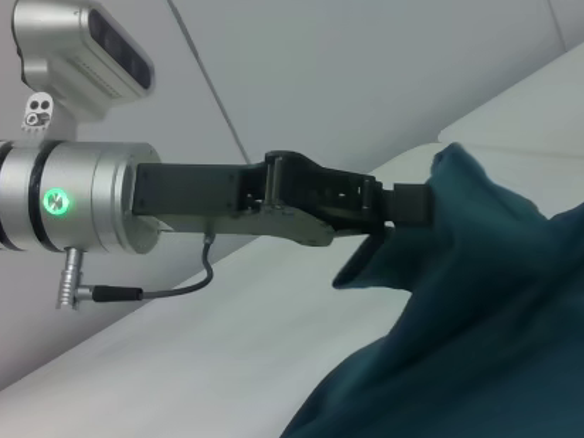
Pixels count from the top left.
Along the viewing direction, how far away is the surface at column 156, row 316? Use a full sentence.
The camera sees the surface at column 156, row 316 at a depth of 77.1 centimeters.
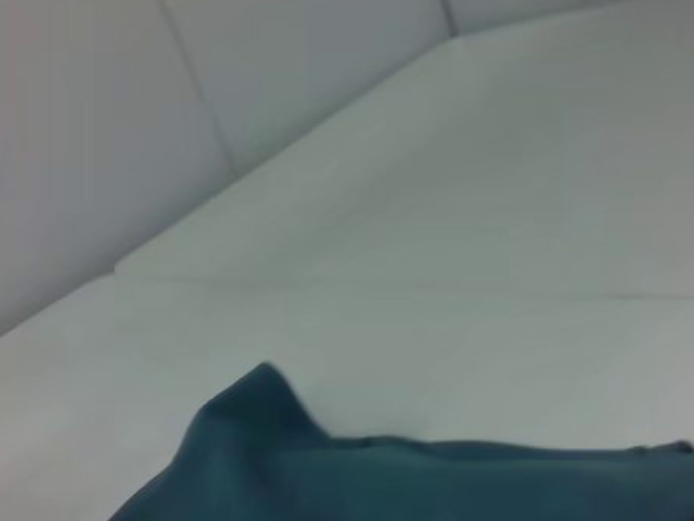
Along the viewing direction, how far away is the surface at column 195, row 146? Use a full sentence.
The camera sees the surface at column 195, row 146 at a depth of 101.5 centimeters.
